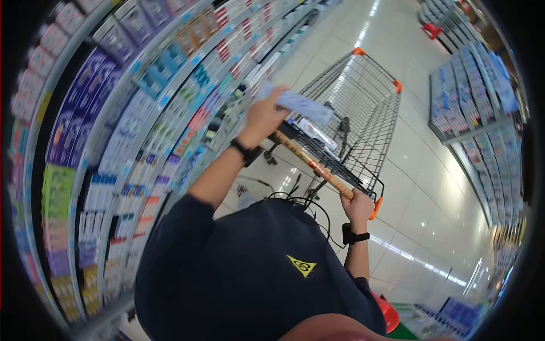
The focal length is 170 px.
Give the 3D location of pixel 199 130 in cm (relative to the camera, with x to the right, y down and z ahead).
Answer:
(-46.6, -21.9, 109.1)

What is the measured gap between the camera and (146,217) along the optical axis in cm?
92.9

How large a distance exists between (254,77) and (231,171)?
1111 millimetres

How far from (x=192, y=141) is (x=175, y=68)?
0.571 m

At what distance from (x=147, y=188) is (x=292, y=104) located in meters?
0.908

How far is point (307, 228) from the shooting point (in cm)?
50.1

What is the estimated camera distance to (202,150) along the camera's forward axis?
3.783 feet

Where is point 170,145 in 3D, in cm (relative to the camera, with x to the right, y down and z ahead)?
(-55.1, -9.5, 85.7)

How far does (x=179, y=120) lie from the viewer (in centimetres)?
82.9

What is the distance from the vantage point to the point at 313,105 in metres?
0.403

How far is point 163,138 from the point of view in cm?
78.5

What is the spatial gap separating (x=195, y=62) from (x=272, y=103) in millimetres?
541

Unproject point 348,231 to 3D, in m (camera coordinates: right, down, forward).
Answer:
(0.250, 0.215, 0.479)

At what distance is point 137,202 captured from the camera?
0.756 meters

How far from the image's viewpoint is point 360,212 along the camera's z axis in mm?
452

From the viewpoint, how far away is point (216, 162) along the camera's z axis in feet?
1.259

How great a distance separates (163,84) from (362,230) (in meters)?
0.906
